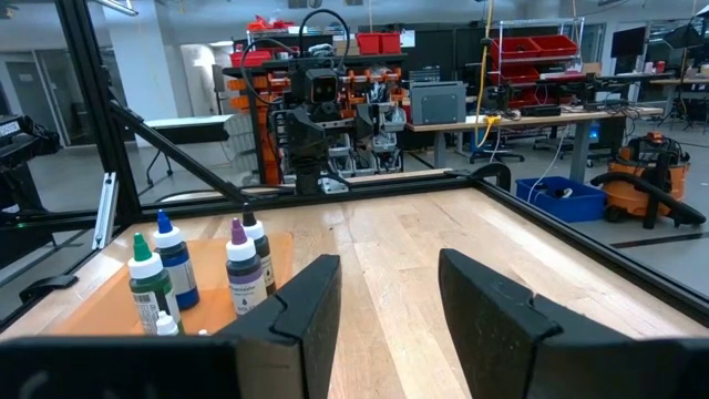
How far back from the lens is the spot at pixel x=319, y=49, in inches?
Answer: 84.0in
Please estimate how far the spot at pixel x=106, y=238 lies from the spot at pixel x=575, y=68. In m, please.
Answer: 4.405m
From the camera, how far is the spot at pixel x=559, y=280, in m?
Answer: 0.423m
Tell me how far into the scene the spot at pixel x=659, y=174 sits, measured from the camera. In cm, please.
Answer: 221.7cm
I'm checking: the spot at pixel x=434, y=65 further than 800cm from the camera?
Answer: no
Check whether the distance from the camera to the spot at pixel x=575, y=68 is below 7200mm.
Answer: yes
